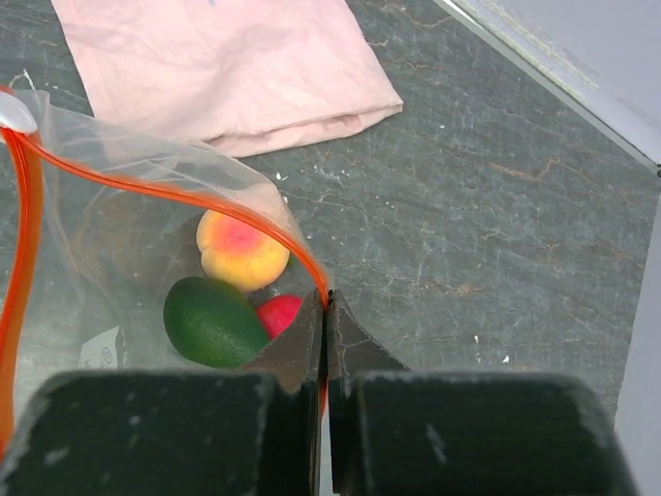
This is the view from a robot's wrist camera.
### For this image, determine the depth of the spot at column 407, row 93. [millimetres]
485 mm

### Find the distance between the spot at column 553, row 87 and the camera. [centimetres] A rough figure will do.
58 cm

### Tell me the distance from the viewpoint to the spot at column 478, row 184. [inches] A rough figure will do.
20 in

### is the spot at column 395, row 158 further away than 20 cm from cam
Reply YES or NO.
YES

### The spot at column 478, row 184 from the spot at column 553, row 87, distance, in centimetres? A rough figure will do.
22 cm

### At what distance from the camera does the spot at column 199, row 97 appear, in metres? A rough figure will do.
0.38 m

